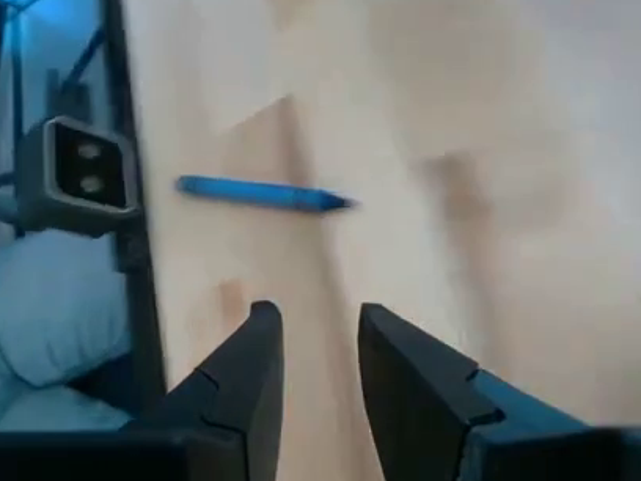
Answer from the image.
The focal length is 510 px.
Along the camera's viewing axis, pixel x=293, y=448 is 19.1 centimetres out.
Of pixel x=142, y=279 and pixel x=630, y=370, the one farther from the camera is pixel x=142, y=279.
The range from the camera to pixel x=456, y=179 is 17.8 centimetres.
From where the picture was taken, pixel x=611, y=157 is about 15.6 centimetres away.
The camera depth at pixel x=550, y=113 is 16.7 centimetres.
Pixel x=600, y=384 is at a depth of 14.8 centimetres.
